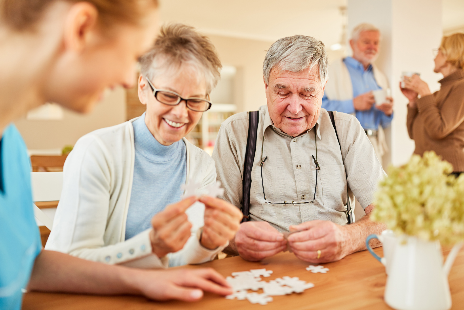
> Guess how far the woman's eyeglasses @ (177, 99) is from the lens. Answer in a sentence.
The woman's eyeglasses @ (177, 99) appears at a camera distance of 110.8 cm.
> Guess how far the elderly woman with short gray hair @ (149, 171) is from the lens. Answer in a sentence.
The elderly woman with short gray hair @ (149, 171) appears at a camera distance of 116.9 cm.
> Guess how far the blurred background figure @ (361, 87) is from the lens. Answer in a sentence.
The blurred background figure @ (361, 87) appears at a camera distance of 277.0 cm.
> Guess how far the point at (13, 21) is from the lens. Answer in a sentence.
The point at (13, 21) appears at a camera distance of 78.1 cm.
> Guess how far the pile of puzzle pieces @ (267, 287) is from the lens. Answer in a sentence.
The pile of puzzle pieces @ (267, 287) appears at a camera distance of 100.3 cm.
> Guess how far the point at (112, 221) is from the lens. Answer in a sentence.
The point at (112, 221) appears at a camera distance of 112.4 cm.
